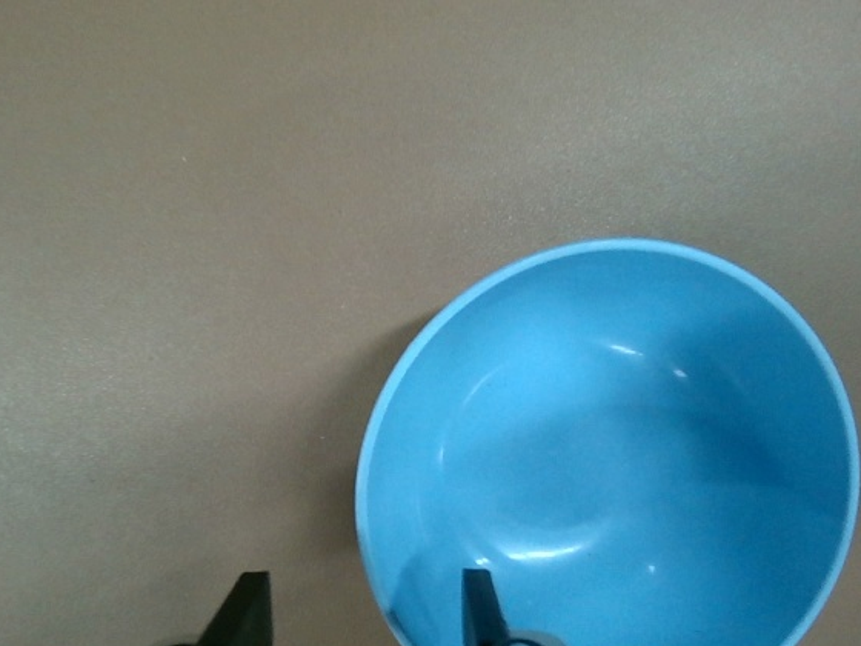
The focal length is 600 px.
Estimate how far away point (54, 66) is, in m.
0.187
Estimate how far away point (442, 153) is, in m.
0.196
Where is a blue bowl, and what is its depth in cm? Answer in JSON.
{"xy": [617, 429], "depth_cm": 19.8}
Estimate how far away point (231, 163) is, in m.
0.193
